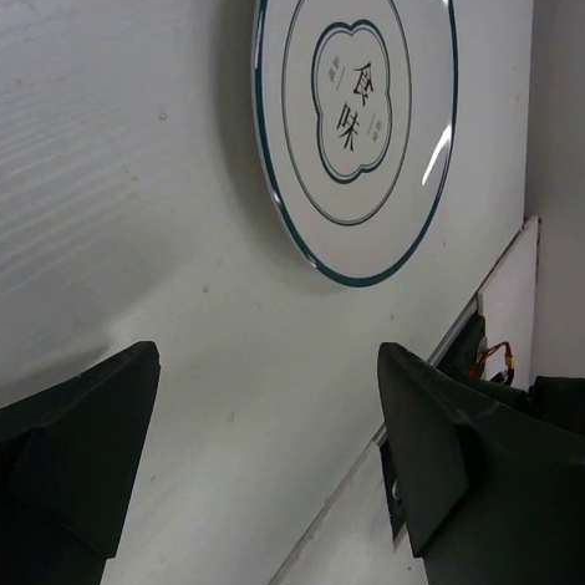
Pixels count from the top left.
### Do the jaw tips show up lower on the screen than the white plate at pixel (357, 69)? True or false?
True.

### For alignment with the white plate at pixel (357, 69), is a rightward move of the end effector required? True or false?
True.

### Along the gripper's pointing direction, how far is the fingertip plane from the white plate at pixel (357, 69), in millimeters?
Approx. 151 mm.

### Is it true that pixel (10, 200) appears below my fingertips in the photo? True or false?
False.

